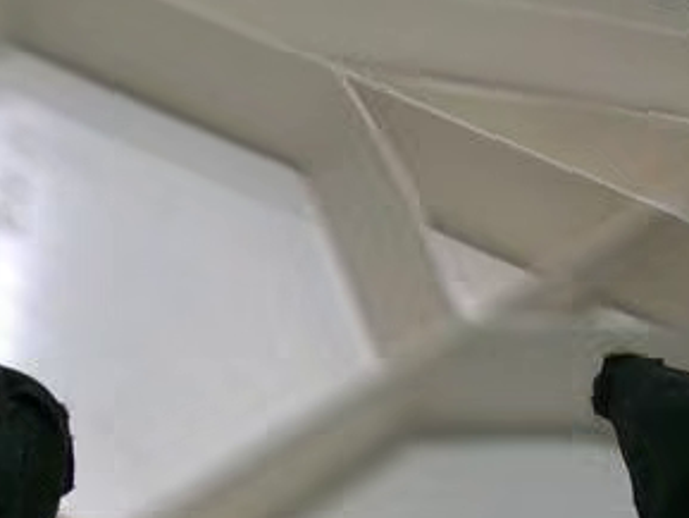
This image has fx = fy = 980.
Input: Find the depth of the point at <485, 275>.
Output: Around 266 mm
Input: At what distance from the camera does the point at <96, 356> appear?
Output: Around 204 mm
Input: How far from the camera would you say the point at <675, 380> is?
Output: Around 97 mm
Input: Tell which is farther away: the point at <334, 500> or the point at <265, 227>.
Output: The point at <265, 227>
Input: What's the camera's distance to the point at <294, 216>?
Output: Around 266 mm
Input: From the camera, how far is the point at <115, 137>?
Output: Around 268 mm
